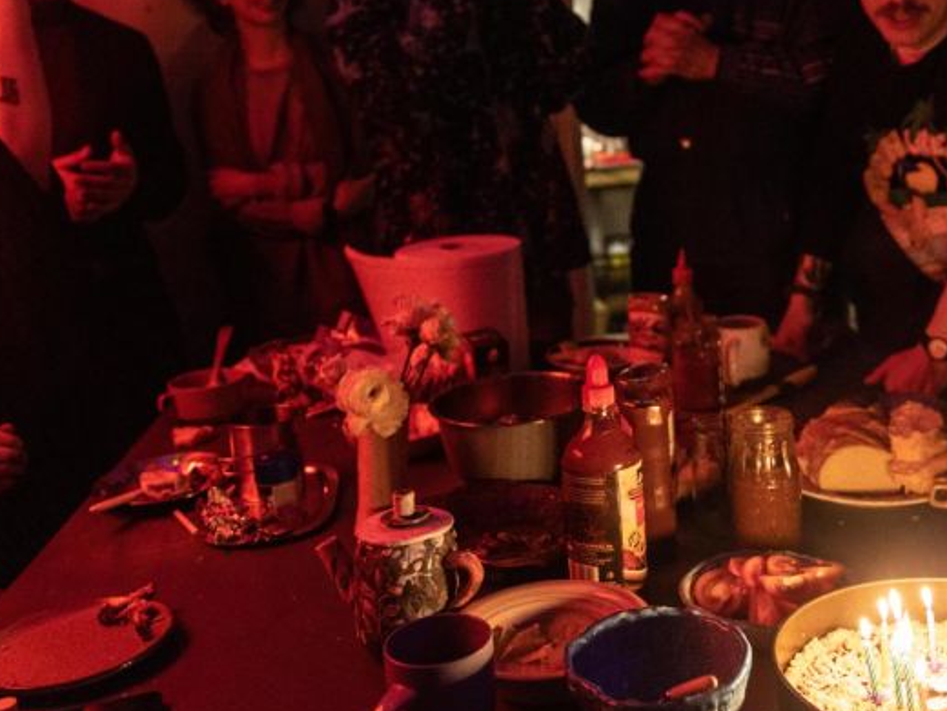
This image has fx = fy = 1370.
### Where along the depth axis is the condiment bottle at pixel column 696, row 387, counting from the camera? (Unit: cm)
Approximately 150 cm

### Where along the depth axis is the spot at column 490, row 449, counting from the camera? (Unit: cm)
Approximately 133 cm

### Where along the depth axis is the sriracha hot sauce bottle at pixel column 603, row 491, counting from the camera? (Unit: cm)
Approximately 112 cm

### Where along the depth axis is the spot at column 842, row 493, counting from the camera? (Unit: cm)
Approximately 128 cm

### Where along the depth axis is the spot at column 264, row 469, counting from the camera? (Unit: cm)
Approximately 131 cm

